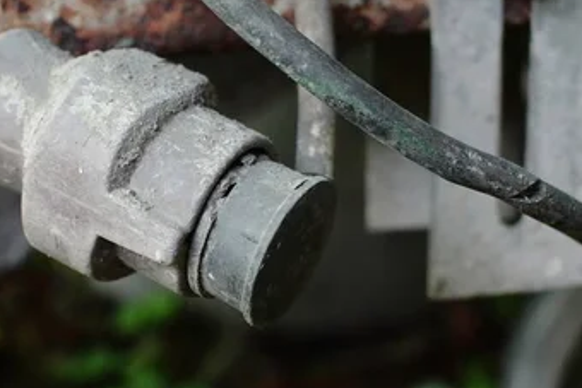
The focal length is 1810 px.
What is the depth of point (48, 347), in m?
1.007
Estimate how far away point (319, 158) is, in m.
0.493
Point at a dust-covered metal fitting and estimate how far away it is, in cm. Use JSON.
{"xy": [137, 171], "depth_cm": 45.6}
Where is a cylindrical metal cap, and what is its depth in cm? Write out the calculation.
Location: (264, 238)
Edges: (233, 305), (295, 171)
Size in pixels = sqrt((295 - 233)^2 + (305 - 171)^2) = 148 px
Real size ≈ 3.7 cm
Depth = focal length * real size / size in pixels = 1810 * 3.7 / 148 = 45.2 cm
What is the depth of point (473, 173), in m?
0.457
